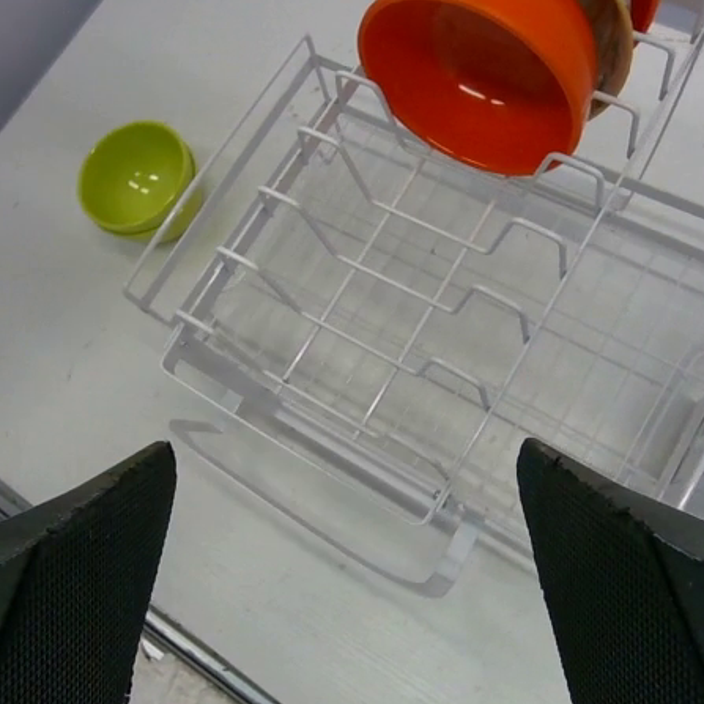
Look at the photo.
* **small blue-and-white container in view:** NO.
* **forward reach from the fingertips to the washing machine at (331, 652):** Not in frame.
